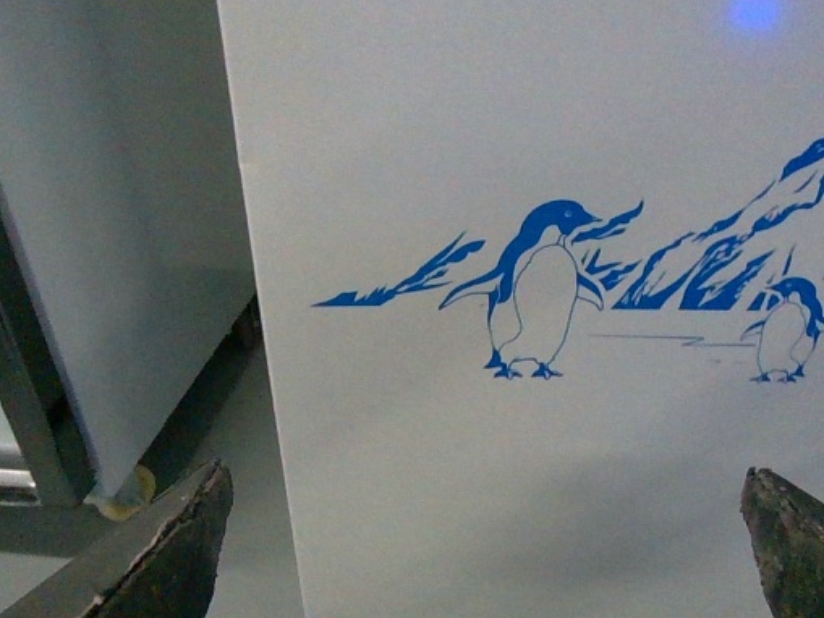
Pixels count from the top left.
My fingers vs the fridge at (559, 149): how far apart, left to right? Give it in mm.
right: 59 millimetres
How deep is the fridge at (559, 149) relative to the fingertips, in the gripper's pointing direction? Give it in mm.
around 262 millimetres
